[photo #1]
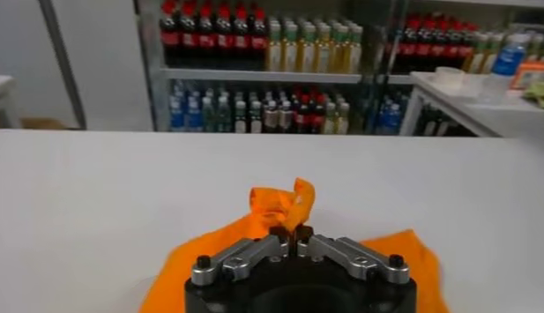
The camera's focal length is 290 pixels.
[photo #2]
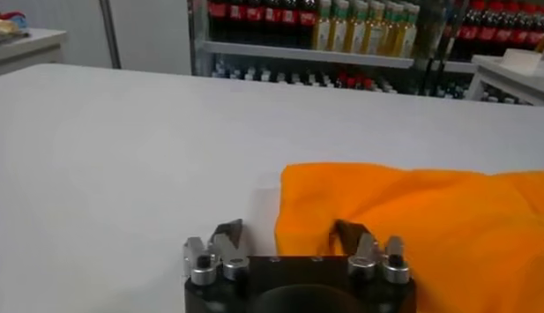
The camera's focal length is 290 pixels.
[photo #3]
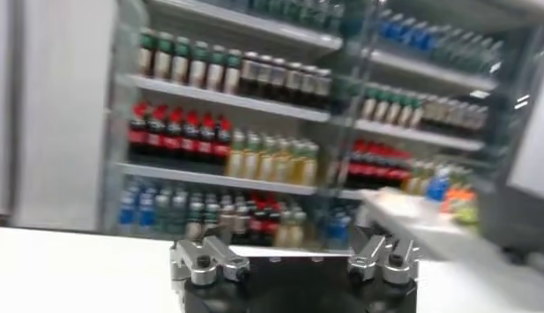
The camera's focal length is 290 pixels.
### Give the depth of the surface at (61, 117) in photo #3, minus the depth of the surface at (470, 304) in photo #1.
1.27 m

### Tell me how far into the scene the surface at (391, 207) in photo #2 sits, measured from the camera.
0.25 m

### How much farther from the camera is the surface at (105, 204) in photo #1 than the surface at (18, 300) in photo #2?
0.24 m

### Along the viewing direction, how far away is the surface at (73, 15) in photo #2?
1.63 m

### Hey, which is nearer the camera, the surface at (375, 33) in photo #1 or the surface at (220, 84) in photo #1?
the surface at (375, 33) in photo #1

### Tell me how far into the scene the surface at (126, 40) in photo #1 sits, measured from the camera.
1.63 m

